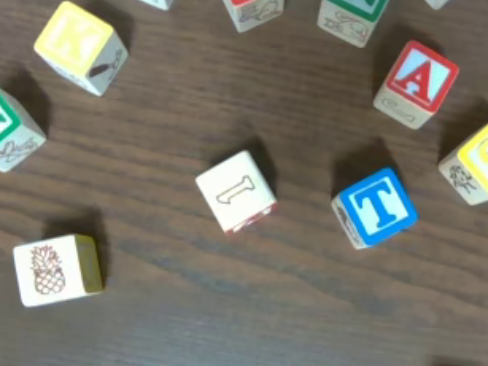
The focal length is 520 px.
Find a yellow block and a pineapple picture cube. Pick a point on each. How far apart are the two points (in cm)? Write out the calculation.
Yellow block: at (73, 38), depth ≈ 25.6 cm
Pineapple picture cube: at (56, 261), depth ≈ 24.7 cm
Offset across the image ≈ 11.1 cm
Depth offset = 25.6 − 24.7 = 0.9 cm
Distance = √(offset across the image² + depth offset²) = √(11.1² + 0.9²) = 11.1 cm
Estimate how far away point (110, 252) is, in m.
0.279
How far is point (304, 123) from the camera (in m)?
0.287
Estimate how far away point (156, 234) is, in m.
0.280
